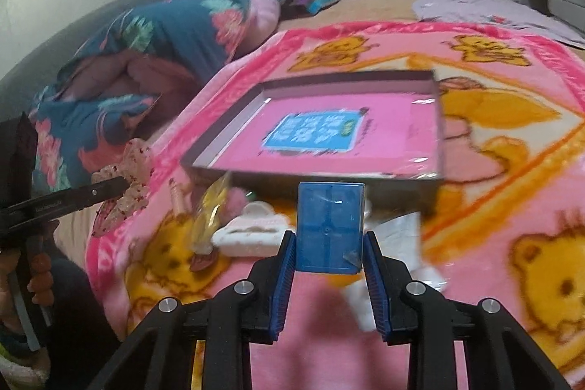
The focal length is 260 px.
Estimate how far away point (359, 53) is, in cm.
52.5
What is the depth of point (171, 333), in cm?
4.9
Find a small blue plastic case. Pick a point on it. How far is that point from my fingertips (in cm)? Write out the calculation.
Where the fingertips would meet: pixel (330, 246), depth ~ 12.9 cm
Small blue plastic case: pixel (330, 209), depth ~ 11.2 cm
Ahead = object depth - fingertip depth = 11.2 - 12.9 = -1.7 cm
Right of the fingertips ~ 0.0 cm
Down from the fingertips ~ -2.2 cm
Distance = sqrt(ahead**2 + right**2 + down**2) = sqrt((-1.7)**2 + 0.0**2 + (-2.2)**2) = 2.8 cm
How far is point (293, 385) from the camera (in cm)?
13.2
